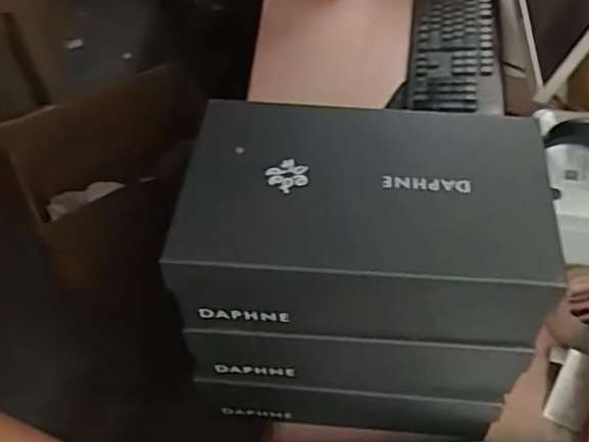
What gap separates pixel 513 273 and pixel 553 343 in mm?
312

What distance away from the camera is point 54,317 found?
4.987 feet

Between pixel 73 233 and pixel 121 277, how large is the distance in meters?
0.14

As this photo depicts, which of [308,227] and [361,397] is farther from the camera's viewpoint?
[361,397]

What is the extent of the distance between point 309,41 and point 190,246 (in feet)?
2.41

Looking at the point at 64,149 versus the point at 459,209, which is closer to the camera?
the point at 459,209

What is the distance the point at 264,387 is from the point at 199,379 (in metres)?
0.06

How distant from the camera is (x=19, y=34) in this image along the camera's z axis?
1904 mm

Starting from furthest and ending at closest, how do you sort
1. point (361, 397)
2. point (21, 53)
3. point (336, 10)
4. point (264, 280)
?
point (21, 53) → point (336, 10) → point (361, 397) → point (264, 280)

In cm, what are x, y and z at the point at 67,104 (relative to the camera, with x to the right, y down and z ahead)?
(-49.4, -25.7, 149.3)

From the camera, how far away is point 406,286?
480mm

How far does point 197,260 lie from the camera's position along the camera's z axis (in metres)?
0.48

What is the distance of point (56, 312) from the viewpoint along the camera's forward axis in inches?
59.66

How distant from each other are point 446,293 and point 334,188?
0.404 feet

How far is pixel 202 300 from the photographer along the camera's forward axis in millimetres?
525

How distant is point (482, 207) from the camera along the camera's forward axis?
19.84 inches

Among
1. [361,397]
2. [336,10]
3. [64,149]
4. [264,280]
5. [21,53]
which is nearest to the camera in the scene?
[264,280]

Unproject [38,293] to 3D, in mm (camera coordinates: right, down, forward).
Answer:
(-559, 159, 1501)

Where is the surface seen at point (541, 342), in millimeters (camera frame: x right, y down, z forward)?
(286, 141, 724)

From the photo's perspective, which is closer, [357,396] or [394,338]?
[394,338]

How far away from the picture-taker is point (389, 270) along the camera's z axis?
0.47m

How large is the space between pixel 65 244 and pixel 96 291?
0.13 metres

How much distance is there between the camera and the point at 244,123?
56.4 centimetres
